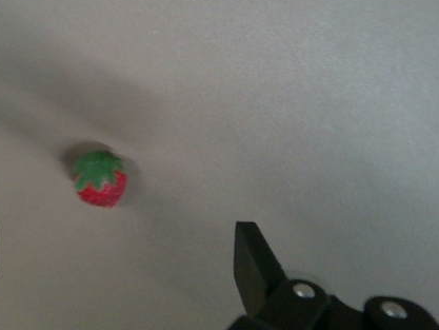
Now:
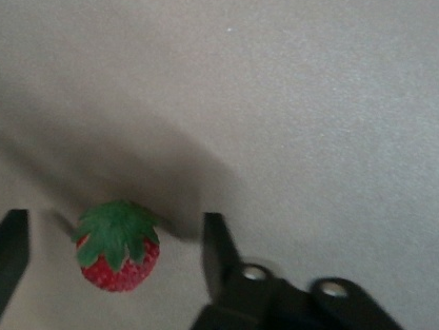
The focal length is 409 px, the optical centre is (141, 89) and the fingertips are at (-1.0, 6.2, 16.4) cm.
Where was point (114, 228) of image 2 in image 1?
[95, 167]
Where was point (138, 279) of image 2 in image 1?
[116, 196]
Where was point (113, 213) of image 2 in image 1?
[93, 159]
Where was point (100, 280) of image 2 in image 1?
[91, 199]
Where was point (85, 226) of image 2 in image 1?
[76, 168]
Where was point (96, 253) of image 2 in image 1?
[86, 183]
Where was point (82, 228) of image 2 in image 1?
[74, 170]
